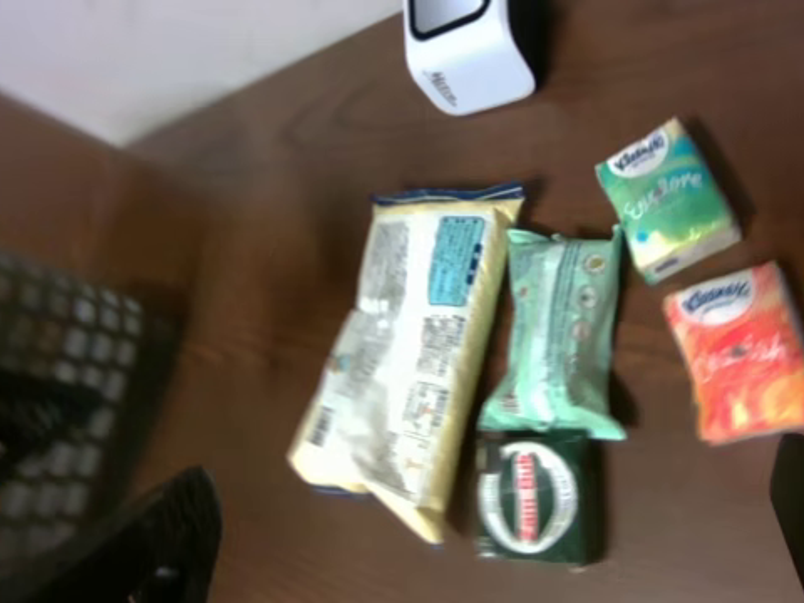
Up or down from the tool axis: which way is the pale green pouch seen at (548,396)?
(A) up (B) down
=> (B)
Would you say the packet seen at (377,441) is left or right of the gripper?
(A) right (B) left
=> (B)
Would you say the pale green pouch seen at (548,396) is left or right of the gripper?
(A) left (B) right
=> (B)
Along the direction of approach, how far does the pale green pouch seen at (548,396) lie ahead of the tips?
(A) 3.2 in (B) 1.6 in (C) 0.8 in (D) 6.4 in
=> (D)
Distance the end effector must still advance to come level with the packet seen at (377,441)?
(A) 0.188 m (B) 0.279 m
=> (A)
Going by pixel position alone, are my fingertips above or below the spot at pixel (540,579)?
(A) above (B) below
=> (A)
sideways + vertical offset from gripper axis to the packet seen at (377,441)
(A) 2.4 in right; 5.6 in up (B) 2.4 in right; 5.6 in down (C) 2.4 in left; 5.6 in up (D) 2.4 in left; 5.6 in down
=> (D)
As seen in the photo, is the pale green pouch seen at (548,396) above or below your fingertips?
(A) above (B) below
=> (A)
